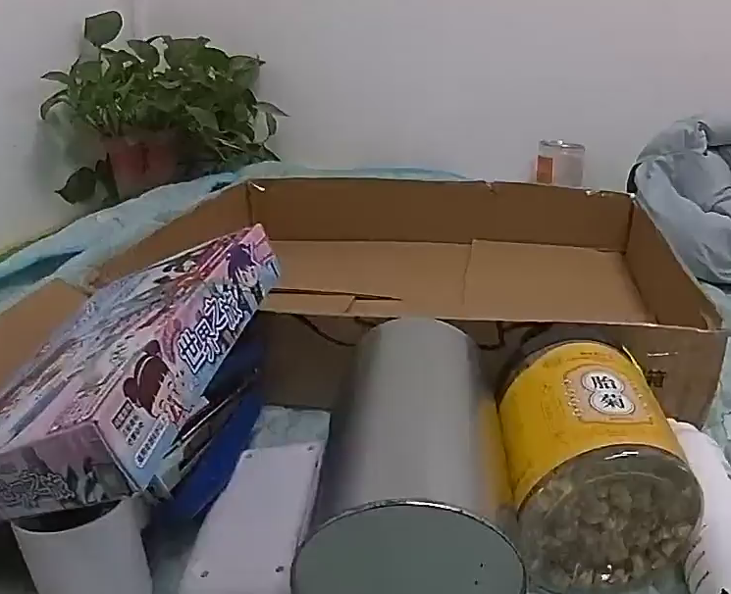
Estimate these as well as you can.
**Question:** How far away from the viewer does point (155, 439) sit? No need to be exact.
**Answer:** Roughly 19 cm.

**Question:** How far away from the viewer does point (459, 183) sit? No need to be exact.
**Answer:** Roughly 66 cm.

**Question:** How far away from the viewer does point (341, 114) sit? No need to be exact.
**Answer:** Roughly 116 cm.

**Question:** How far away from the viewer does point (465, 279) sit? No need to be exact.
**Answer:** Roughly 57 cm.

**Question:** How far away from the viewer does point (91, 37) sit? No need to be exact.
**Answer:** Roughly 103 cm.

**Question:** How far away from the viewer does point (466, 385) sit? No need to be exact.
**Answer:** Roughly 26 cm.

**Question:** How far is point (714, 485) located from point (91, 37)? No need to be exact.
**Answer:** Roughly 122 cm.

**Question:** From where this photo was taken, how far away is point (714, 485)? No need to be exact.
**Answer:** Roughly 24 cm.

